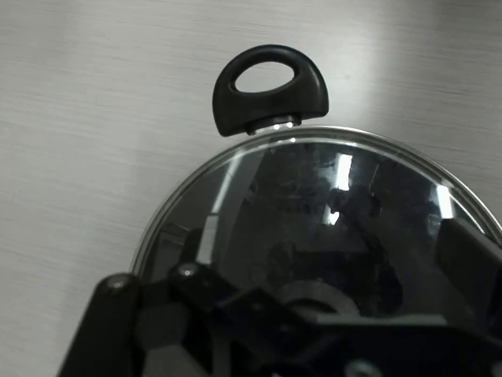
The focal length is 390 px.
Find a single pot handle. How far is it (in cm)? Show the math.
Position in the image: (268, 106)
Opposite edges: (212, 98), (323, 78)
Size in the image = √((323 − 212)² + (98 − 78)²) = 113 px
True size ≈ 8.1 cm
Depth = focal length × true size ÷ size in the image = 390 × 8.1 ÷ 113 = 28.0 cm
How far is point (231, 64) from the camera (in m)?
0.280
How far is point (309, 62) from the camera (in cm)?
27.0
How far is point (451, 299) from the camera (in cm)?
20.1
